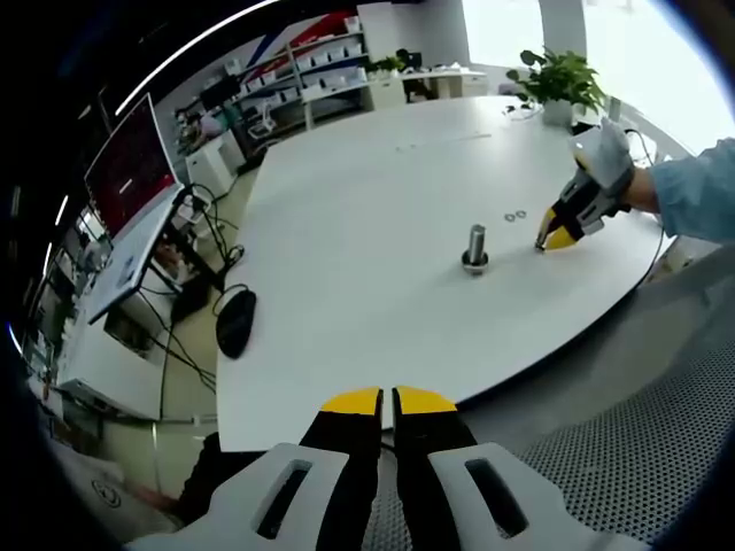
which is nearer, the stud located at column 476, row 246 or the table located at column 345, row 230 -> stud
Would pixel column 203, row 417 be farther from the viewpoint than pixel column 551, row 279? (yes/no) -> Yes.
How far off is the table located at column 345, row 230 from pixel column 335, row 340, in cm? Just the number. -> 20.6
